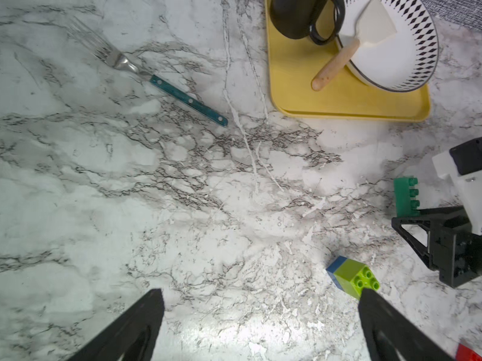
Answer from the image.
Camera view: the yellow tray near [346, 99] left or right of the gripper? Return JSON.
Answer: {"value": "right"}
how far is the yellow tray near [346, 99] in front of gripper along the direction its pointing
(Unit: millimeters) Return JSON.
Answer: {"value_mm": 300}
